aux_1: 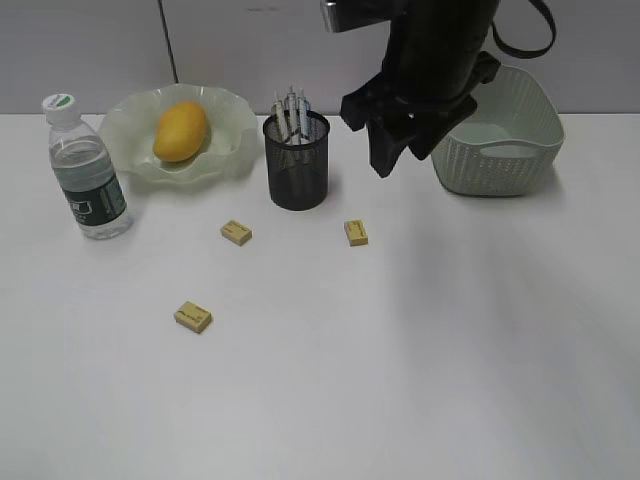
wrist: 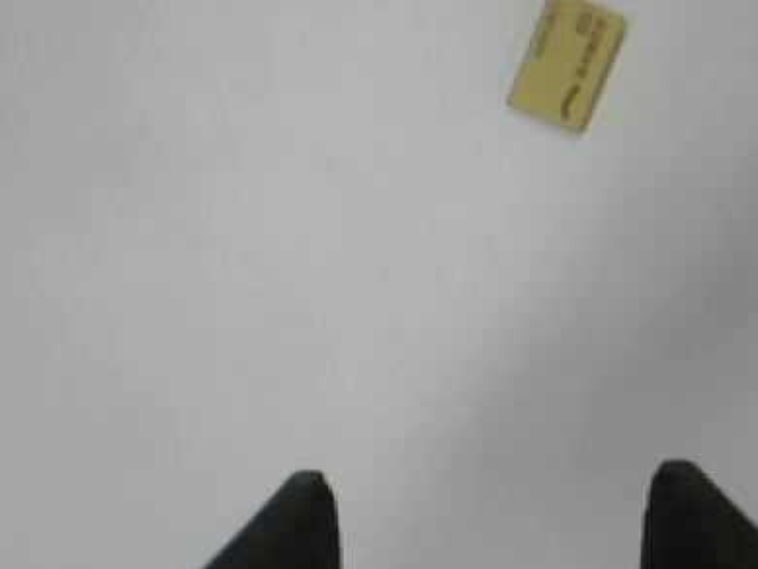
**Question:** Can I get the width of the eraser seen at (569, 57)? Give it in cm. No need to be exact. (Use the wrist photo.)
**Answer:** 2

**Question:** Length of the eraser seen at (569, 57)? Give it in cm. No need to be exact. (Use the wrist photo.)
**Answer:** 3

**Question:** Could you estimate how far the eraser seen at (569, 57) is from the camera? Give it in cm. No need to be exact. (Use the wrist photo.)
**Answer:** 25

